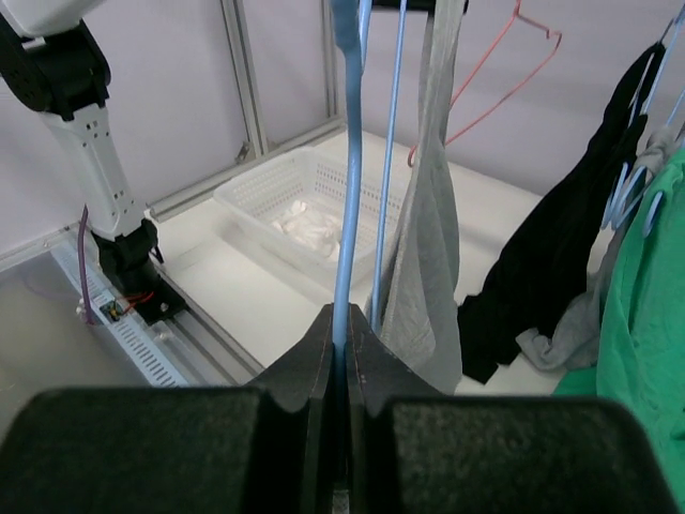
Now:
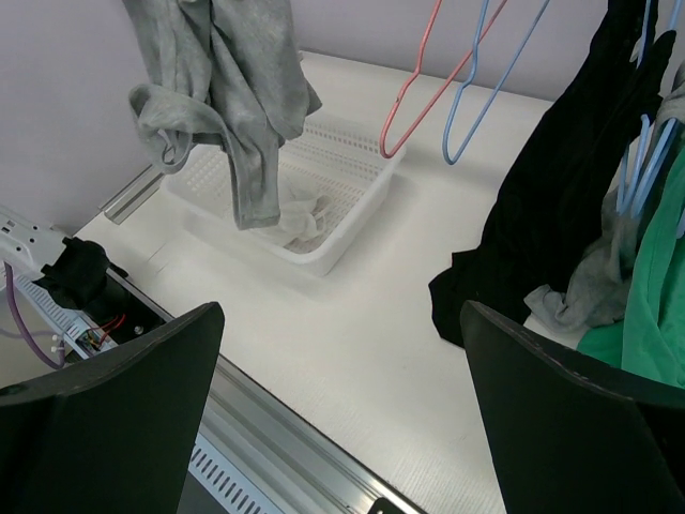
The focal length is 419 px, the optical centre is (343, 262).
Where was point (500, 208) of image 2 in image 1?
[501, 264]
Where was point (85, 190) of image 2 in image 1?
[136, 189]
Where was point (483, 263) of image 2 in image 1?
[484, 302]
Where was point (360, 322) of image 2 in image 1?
hidden
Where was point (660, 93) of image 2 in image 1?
[637, 153]
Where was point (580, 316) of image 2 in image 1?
[562, 355]
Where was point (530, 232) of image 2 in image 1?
[525, 286]
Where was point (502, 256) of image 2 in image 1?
[500, 299]
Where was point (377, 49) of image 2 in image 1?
[410, 135]
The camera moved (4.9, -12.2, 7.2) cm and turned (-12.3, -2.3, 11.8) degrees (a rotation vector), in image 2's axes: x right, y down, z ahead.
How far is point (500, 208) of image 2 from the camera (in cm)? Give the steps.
Same point in image 1: (501, 264)
Lens distortion: small
Without the rotation = (501, 264) rotated by (12.3, 2.3, -11.8) degrees = (513, 136)
Parallax in y = 136 - 208 = -72 px
Pixels from centre = 136 - 262 = -126 px
Depth = (focal length * move down - pixels from centre * move ahead) / parallax = (419 * (-12.2) - (-126) * 7.2) / (-72) = (-5111.8 - (-907.2)) / (-72) = -4204.6 / (-72) = 58.4 cm
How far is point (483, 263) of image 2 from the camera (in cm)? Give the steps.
Same point in image 1: (484, 302)
Lens distortion: small
Without the rotation = (484, 302) rotated by (12.3, 2.3, -11.8) degrees = (500, 180)
Parallax in y = 180 - 263 = -83 px
Pixels from centre = 180 - 262 = -82 px
Depth = (focal length * move down - pixels from centre * move ahead) / parallax = (419 * (-12.2) - (-82) * 7.2) / (-83) = (-5111.8 - (-590.4)) / (-83) = -4521.4 / (-83) = 54.5 cm
